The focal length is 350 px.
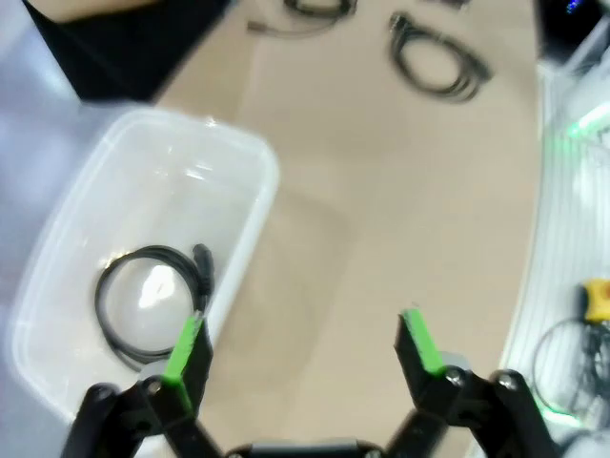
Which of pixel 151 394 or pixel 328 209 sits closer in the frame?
pixel 151 394

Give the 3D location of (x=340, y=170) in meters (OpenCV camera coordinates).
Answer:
(0.047, -0.085, 0.449)

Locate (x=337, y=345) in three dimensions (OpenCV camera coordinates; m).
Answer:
(0.038, 0.127, 0.382)

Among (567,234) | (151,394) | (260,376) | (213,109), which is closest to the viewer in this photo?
(151,394)

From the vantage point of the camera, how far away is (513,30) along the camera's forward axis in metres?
0.558

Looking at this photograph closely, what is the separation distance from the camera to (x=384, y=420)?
35.3 cm

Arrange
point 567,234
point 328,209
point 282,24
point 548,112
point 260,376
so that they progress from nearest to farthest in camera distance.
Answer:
point 260,376 → point 328,209 → point 282,24 → point 567,234 → point 548,112

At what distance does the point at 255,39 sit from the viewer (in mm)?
522

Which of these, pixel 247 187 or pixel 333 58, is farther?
pixel 333 58

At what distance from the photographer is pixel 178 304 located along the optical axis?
1.267 ft

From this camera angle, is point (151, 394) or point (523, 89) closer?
point (151, 394)

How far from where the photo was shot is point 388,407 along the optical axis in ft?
1.175

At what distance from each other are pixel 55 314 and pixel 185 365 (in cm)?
33.6

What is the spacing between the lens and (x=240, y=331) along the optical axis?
0.386 m

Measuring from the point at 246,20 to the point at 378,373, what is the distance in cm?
60.3

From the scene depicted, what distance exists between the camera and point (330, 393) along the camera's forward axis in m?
0.364

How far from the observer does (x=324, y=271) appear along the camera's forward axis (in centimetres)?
40.9

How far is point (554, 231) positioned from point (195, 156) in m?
0.676

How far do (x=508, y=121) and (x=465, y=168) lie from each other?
0.143 metres

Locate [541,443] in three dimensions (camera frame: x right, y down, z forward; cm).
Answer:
(6.0, 5.2, 6.1)

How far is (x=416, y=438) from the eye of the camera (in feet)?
0.234

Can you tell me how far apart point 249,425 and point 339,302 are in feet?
0.587

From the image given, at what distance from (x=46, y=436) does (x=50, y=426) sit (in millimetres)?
28
